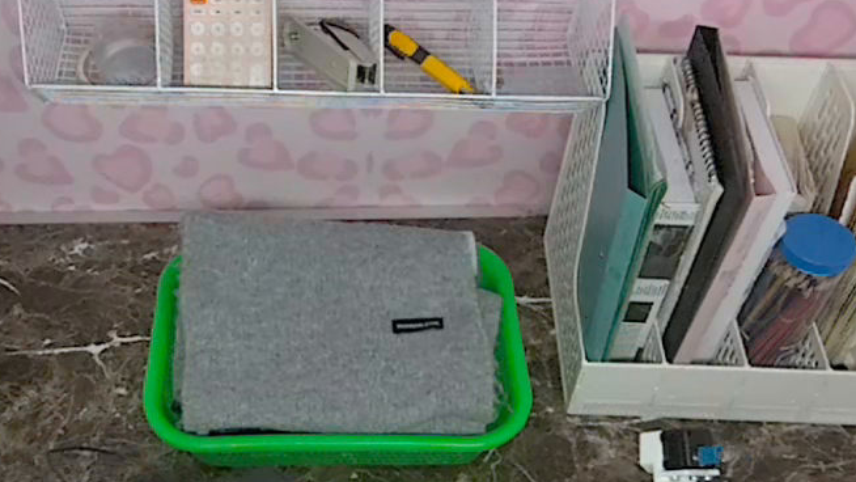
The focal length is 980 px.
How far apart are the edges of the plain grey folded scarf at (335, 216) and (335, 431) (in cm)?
22.8
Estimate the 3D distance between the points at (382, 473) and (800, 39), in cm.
66.7
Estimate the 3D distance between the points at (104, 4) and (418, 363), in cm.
49.1
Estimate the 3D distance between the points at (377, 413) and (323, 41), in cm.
39.5
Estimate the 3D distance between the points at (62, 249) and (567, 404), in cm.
62.7
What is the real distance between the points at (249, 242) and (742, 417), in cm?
55.2
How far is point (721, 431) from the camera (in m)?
1.03
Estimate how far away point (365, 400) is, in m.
0.91
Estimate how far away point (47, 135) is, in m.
1.18
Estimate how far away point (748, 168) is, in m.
0.83
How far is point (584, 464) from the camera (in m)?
1.01
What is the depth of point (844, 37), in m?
1.09
